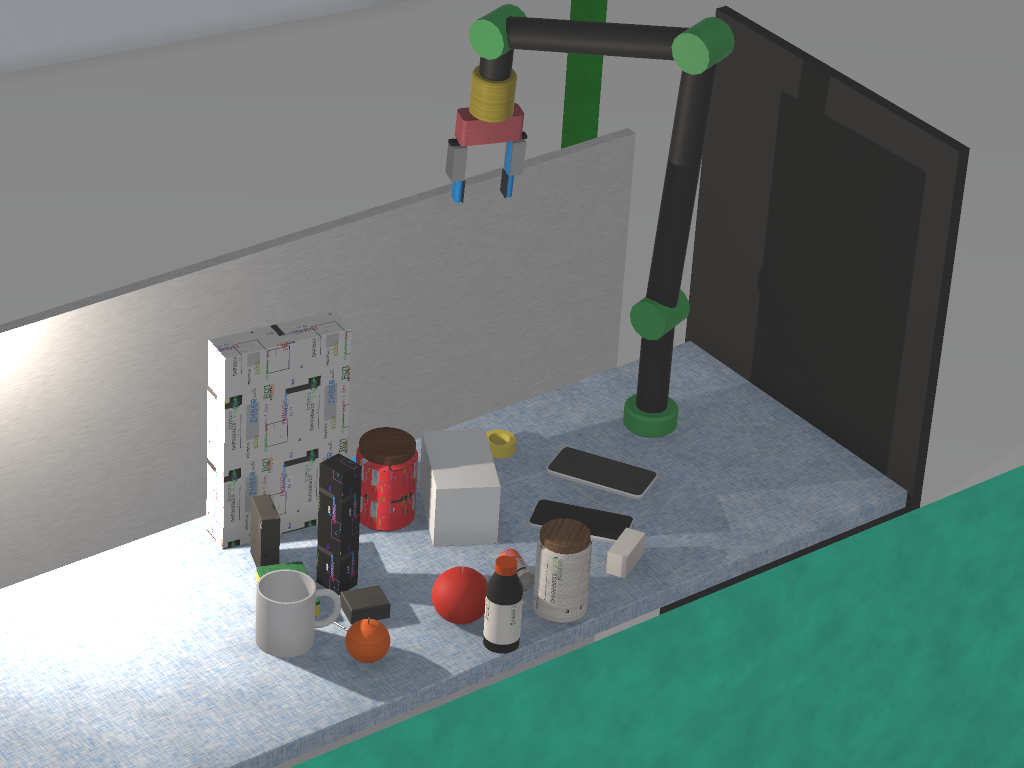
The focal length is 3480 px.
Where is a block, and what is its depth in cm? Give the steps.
Pixel: (625, 553)
Edges: (609, 573), (641, 532)
Size in pixels = √((641 − 609)² + (573 − 532)²) = 52 px
Physical size ≈ 7.7 cm
Depth = focal length × physical size / size in pixels = 3480 × 7.7 / 52 = 515.3 cm
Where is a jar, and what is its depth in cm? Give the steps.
Pixel: (387, 478)
Edges: (387, 427), (387, 531)
Size in pixels = 531 − 427 = 104 px
Physical size ≈ 14.8 cm
Depth = focal length × physical size / size in pixels = 3480 × 14.8 / 104 = 495.2 cm
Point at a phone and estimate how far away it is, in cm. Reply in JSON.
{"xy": [589, 517], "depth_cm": 501.5}
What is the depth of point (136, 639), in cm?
472.0
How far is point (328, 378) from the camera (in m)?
4.851
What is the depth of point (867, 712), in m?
4.715
